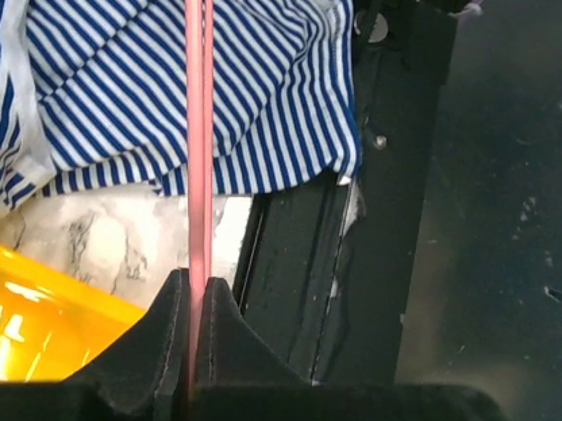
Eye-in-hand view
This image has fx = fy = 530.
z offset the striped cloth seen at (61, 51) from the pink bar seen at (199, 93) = 8.2 inches
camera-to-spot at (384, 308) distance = 16.0 inches
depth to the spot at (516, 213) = 18.3 inches
